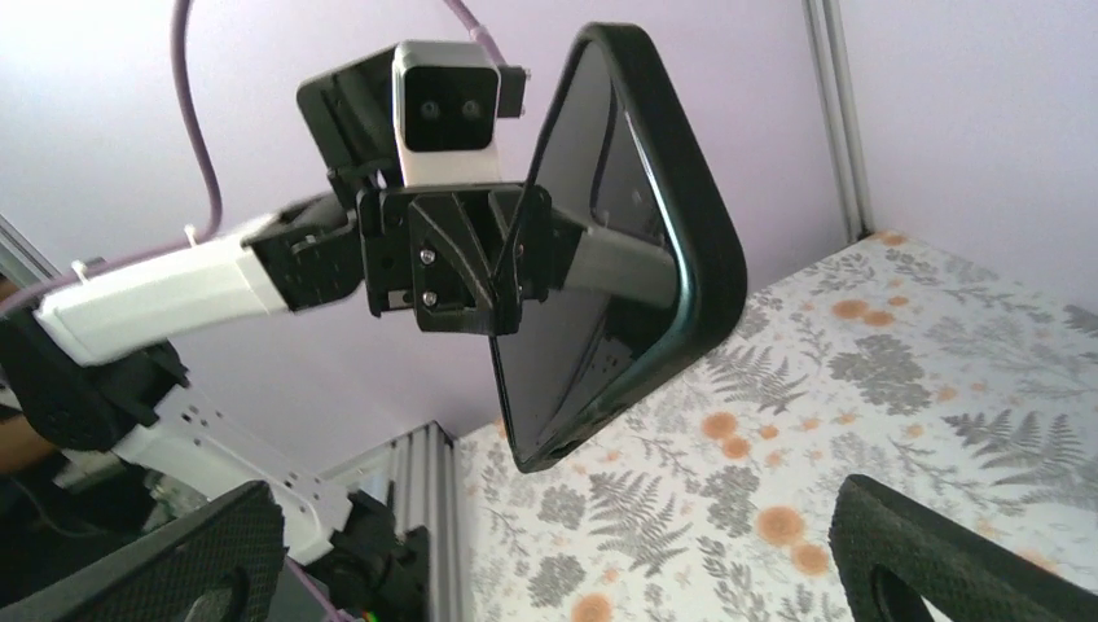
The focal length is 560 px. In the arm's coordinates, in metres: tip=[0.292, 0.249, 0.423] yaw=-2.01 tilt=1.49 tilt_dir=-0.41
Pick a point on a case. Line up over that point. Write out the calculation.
Case: at (609, 259)
Where the gripper would land: below the image
Error right in the image ≈ 0.019 m
Error up in the image ≈ 0.050 m
Image right, in the arm's axes = (cos(yaw), sin(yaw)) = (cos(-2.01), sin(-2.01)) = (-0.425, -0.905)
Image up, in the arm's axes = (-sin(yaw), cos(yaw)) = (0.905, -0.425)
Move = error right · image right + error up · image up = 0.019 · (-0.425, -0.905) + 0.050 · (0.905, -0.425) = (0.037, -0.038) m
Goal = tip + move = (0.292, 0.249) + (0.037, -0.038) = (0.329, 0.211) m
Length of the move = √(0.037² + (-0.038)²) = 0.053 m
Lined up to begin with (within 0.02 m)? 0.053 ≥ 0.02, so no
